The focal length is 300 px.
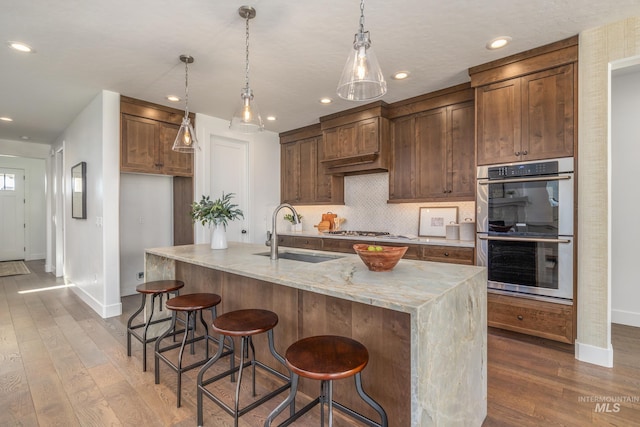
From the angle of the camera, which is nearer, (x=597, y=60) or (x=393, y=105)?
(x=597, y=60)

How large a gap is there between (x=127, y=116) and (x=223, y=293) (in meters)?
2.74

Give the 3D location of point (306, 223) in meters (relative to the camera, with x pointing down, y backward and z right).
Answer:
(0.19, -5.61, -0.25)

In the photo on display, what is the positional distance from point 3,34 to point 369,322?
3.55 meters

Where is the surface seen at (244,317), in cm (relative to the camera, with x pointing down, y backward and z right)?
(64, -186, -46)

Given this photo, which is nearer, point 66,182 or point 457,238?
point 457,238

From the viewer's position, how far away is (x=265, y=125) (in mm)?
5133

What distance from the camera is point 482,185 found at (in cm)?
302

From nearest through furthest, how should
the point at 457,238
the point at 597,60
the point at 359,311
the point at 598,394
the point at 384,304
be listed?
1. the point at 384,304
2. the point at 359,311
3. the point at 598,394
4. the point at 597,60
5. the point at 457,238

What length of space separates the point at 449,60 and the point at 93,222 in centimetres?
460

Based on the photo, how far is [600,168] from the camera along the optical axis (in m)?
2.43

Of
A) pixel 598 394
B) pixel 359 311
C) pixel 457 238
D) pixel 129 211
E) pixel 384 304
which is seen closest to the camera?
pixel 384 304

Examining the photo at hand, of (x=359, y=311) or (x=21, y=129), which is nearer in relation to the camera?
(x=359, y=311)

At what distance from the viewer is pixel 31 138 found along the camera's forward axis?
19.2 ft

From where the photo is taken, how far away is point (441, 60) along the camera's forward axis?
2.94m

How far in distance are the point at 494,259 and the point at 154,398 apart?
3072mm

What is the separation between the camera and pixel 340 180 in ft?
16.5

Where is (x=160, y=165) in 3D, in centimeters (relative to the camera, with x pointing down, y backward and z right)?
(-65, -409, -215)

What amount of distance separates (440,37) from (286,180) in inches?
141

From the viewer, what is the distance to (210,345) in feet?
9.07

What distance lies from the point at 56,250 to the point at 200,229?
3654 mm

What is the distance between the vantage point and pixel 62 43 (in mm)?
2574

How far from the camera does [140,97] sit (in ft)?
12.5
